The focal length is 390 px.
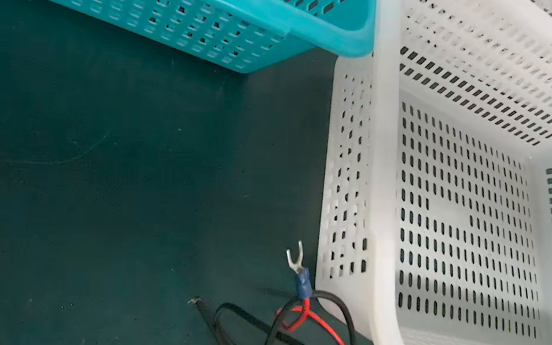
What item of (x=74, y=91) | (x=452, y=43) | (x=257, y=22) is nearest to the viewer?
(x=257, y=22)

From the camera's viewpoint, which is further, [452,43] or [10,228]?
[452,43]

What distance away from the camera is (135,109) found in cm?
24.3

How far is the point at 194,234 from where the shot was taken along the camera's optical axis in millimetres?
242

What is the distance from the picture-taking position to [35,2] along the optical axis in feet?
0.751

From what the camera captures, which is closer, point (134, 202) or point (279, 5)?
point (279, 5)

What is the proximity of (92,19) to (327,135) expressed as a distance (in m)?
0.185

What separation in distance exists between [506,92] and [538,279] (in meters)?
0.178

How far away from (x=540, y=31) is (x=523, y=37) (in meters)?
0.012

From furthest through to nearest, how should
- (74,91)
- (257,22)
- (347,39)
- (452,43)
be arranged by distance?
(452,43) → (74,91) → (347,39) → (257,22)

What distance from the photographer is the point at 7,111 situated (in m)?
0.207

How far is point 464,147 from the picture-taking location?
39.0cm

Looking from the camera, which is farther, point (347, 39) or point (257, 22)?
point (347, 39)

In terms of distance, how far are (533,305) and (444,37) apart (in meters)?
0.254

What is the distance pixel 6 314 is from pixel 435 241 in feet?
1.014

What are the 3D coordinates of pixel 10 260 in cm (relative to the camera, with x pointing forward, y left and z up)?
(19.1, 13.3, -4.1)

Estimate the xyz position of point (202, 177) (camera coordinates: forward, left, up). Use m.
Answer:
(0.254, 0.049, -0.003)

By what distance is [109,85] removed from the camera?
0.784 ft

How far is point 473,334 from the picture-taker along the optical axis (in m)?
0.332

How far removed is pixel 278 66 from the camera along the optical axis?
1.013ft

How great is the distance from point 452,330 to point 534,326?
117 mm

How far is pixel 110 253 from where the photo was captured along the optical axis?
0.706ft

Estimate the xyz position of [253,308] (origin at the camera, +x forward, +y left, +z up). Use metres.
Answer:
(0.249, 0.015, -0.080)
